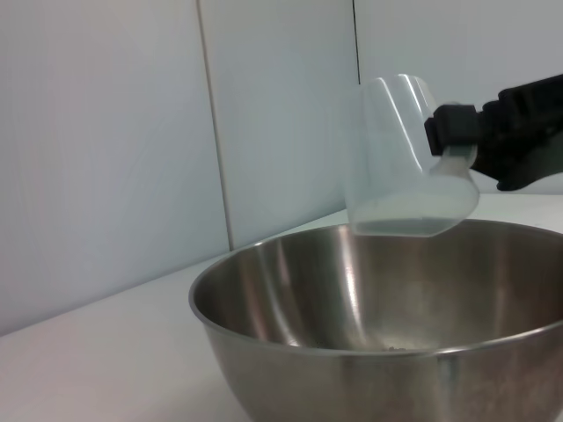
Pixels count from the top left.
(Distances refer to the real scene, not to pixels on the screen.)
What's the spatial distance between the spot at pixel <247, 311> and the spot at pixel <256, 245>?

5.3 cm

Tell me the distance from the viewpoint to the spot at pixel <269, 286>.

38.1 cm

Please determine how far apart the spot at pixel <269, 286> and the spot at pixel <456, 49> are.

63.9 cm

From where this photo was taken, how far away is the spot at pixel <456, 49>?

85.7 cm

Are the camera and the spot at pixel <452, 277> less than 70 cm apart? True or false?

true

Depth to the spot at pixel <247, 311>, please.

35.7 cm

